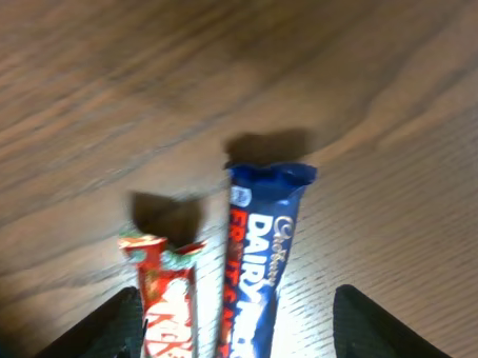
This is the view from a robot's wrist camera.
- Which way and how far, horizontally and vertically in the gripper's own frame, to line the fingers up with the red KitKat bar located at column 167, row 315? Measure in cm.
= left 3.1; down 4.8
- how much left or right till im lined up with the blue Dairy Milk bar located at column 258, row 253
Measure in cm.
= right 1.1
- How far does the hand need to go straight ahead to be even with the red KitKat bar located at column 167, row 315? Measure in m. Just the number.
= 0.047
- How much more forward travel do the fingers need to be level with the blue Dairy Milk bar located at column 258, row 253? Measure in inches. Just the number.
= 2.1
